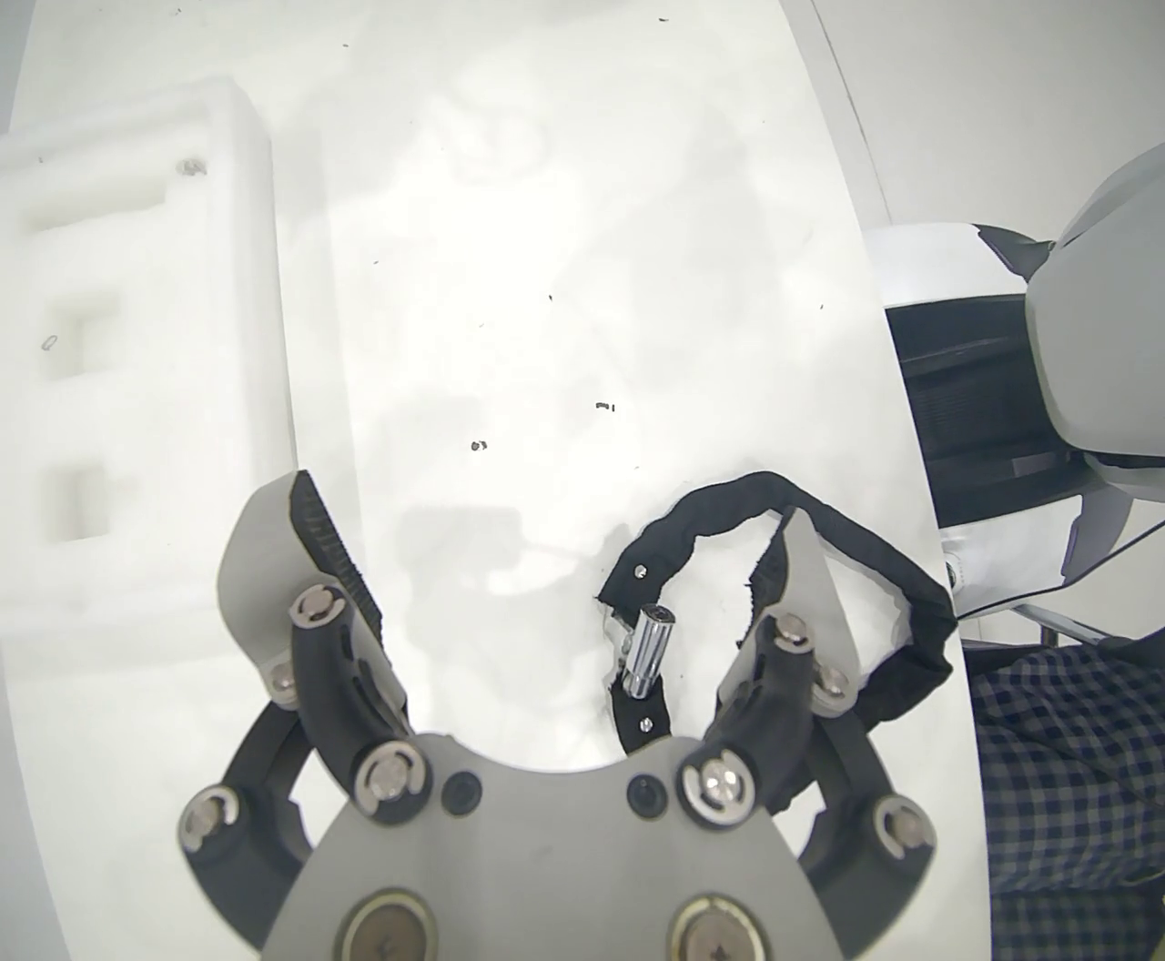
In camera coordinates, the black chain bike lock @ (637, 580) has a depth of 9.8 in.
